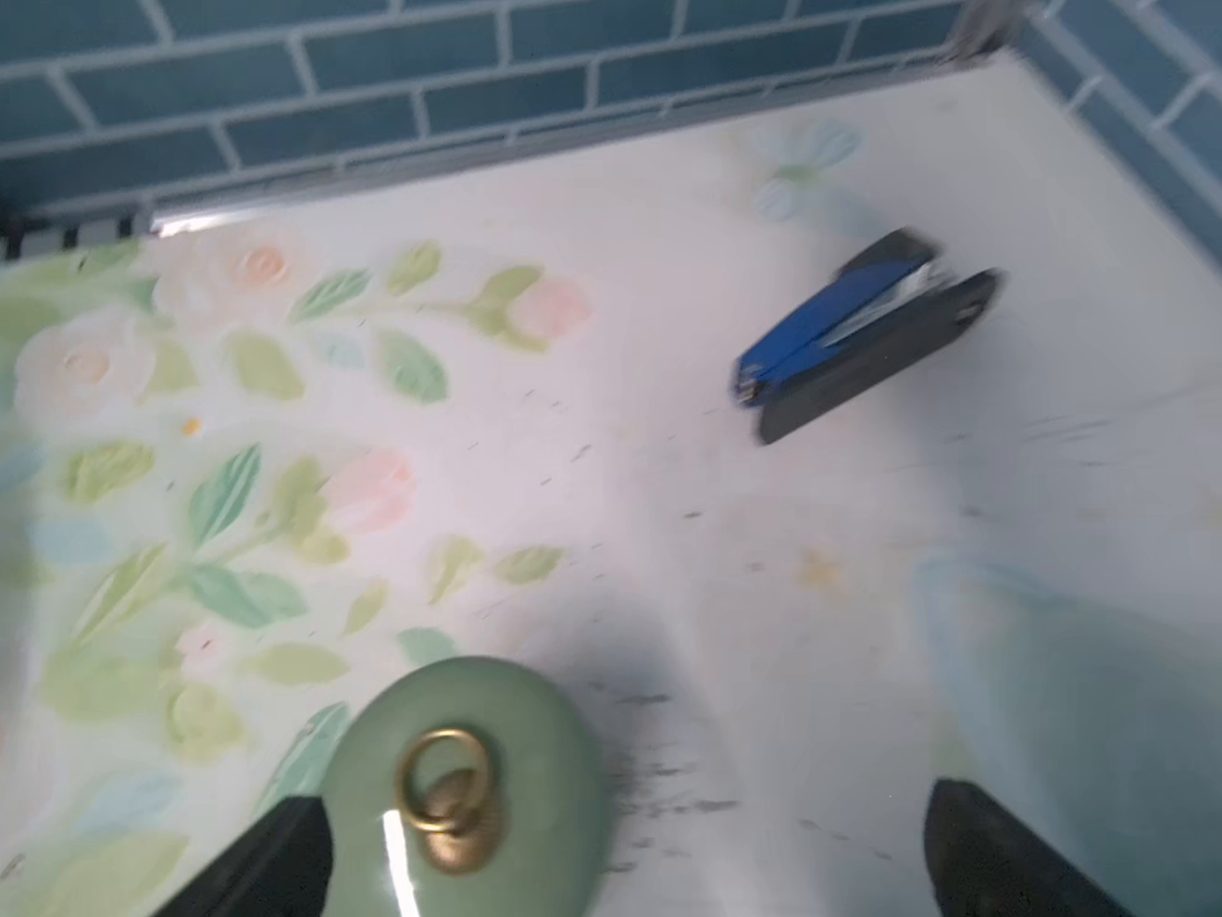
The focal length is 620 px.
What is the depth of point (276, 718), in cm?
24.6
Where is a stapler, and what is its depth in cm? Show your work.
Location: (895, 307)
Edge pixels: (834, 279), (891, 374)
Size in the image = √((891 − 834)² + (374 − 279)²) = 111 px
Physical size ≈ 5.5 cm
Distance from the camera = focal length × physical size ÷ size in the image = 620 × 5.5 ÷ 111 = 30.7 cm
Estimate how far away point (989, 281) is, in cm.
31.6
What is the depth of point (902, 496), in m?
0.308
